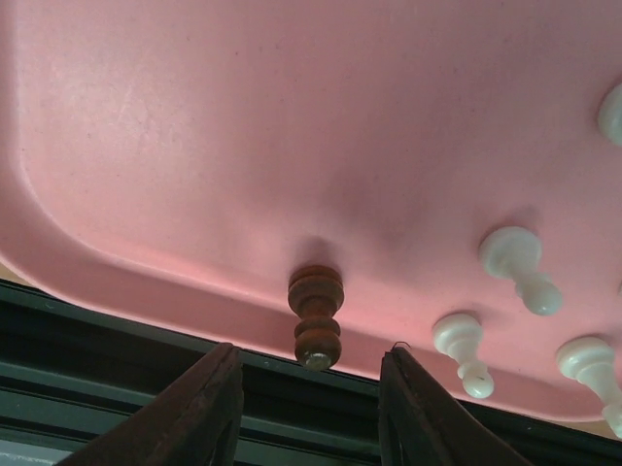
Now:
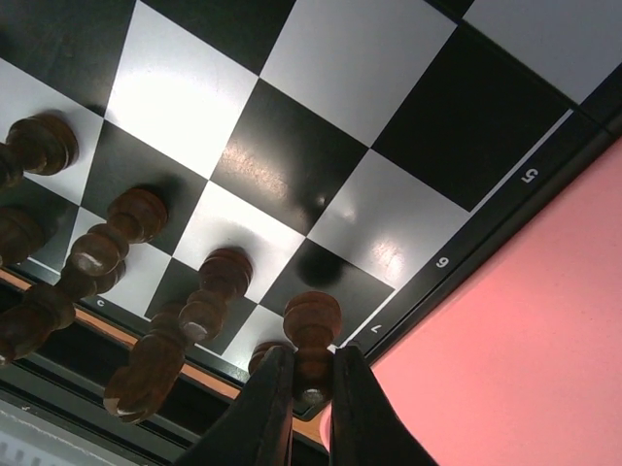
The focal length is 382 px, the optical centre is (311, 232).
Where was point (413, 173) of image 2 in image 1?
out of view
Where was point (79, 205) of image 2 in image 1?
out of view
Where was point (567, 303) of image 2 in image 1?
out of view
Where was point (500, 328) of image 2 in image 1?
out of view
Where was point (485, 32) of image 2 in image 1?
out of view
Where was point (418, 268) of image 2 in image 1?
out of view
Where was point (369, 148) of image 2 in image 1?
out of view
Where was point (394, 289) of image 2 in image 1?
out of view
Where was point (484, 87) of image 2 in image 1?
out of view
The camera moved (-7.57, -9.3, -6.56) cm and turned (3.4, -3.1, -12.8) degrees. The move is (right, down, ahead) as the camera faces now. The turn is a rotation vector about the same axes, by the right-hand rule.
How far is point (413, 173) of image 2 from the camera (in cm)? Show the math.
Match in image 1: out of view, so can't triangulate
Depth by eye ≈ 9.6 cm
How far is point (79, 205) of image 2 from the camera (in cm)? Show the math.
Match in image 1: out of view, so can't triangulate
Depth by eye ≈ 11.6 cm
